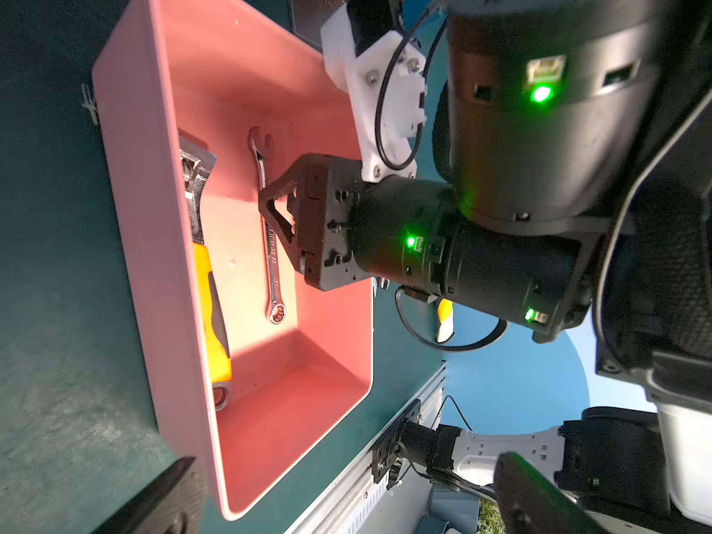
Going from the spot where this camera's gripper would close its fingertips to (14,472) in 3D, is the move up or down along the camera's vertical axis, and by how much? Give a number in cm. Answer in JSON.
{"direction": "down", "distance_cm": 4.0}

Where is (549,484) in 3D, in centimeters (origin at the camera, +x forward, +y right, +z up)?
(7.1, 4.7, -4.9)

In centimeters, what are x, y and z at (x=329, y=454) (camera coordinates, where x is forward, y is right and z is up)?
(37.2, -3.4, -22.3)

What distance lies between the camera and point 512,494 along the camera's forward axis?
0.262 feet

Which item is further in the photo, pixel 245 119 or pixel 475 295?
pixel 245 119

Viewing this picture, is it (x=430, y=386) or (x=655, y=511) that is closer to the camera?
(x=655, y=511)

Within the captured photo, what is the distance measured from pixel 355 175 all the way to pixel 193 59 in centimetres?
10.2

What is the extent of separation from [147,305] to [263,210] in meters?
0.090

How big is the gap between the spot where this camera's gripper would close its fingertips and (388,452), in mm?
487

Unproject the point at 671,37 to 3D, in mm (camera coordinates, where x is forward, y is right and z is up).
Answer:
(69, 70, 48)

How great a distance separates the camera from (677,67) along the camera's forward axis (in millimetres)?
72

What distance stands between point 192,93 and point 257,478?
0.744ft

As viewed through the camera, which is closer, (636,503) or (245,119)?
(245,119)

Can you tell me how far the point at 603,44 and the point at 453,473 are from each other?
1.768ft

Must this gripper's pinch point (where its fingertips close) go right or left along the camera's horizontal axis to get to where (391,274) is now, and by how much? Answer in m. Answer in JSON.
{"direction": "right", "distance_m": 0.020}

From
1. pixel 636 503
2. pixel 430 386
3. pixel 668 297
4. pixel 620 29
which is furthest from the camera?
pixel 430 386

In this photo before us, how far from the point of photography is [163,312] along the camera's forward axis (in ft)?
0.477

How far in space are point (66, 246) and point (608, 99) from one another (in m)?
0.220

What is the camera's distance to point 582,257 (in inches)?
4.25

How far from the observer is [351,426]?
0.410 metres

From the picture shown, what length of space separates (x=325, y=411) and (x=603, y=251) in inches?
8.25

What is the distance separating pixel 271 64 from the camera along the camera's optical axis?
171 mm

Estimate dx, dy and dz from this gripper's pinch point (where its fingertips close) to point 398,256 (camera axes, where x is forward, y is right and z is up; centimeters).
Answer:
(6.0, 2.3, 5.8)

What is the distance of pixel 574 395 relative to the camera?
66.2cm

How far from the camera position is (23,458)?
5.55 inches

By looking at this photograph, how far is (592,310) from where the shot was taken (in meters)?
0.106

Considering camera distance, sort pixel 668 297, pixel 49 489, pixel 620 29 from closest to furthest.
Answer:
pixel 620 29
pixel 668 297
pixel 49 489
